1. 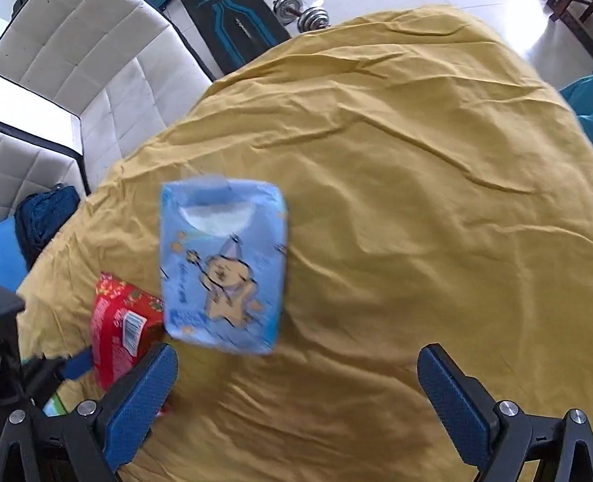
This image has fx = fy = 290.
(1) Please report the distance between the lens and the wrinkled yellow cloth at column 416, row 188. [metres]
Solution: 0.149 m
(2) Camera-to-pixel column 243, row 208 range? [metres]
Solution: 0.146 m
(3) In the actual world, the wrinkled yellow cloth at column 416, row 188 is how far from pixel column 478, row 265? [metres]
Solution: 0.056 m
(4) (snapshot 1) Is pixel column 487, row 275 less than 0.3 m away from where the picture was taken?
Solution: Yes
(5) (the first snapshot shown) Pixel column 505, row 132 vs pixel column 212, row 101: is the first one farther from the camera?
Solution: No
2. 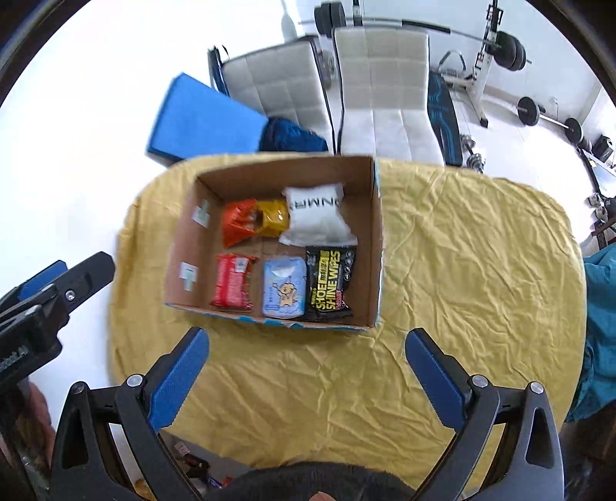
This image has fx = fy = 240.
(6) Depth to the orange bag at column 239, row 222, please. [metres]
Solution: 0.409 m
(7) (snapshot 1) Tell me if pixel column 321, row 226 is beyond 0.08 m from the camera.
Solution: Yes
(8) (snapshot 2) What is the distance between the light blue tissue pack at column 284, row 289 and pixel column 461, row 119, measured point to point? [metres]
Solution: 1.832 m
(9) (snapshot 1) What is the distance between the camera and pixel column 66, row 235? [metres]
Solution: 0.212 m
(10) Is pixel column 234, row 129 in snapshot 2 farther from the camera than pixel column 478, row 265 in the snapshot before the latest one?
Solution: Yes
